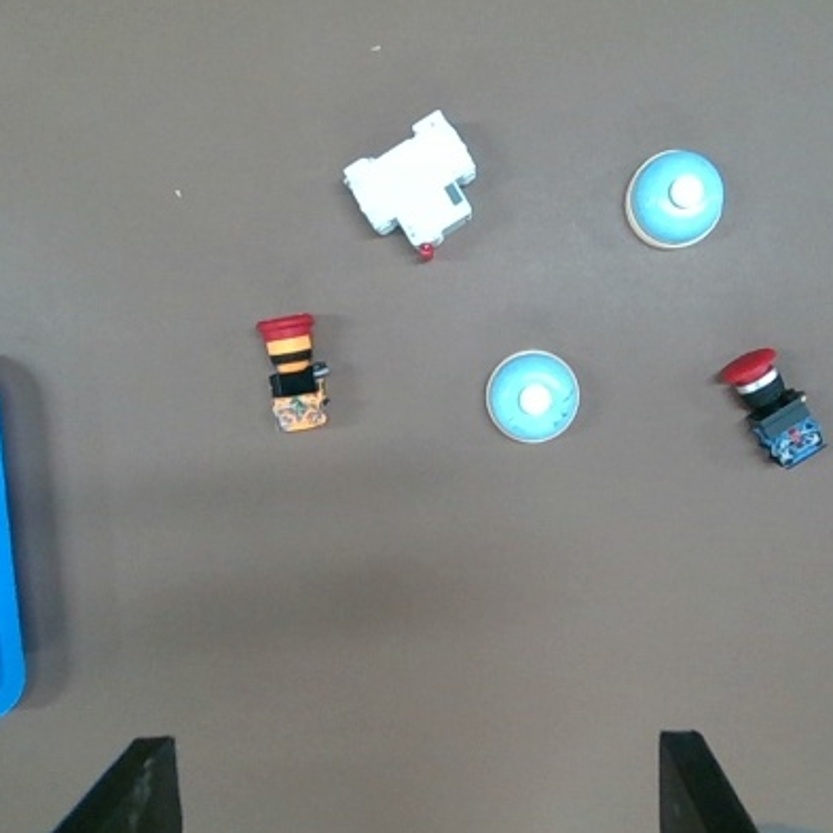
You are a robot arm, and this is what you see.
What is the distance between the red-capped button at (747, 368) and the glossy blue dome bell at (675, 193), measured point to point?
5 in

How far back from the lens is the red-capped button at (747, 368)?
21 in

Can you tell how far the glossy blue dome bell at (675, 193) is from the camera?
21 in

